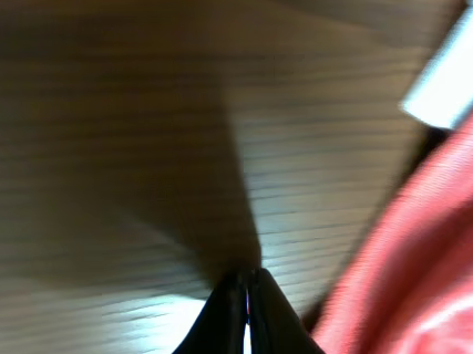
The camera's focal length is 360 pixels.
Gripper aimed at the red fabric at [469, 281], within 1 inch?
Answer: No.
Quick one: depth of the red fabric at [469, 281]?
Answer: 3.8 inches.
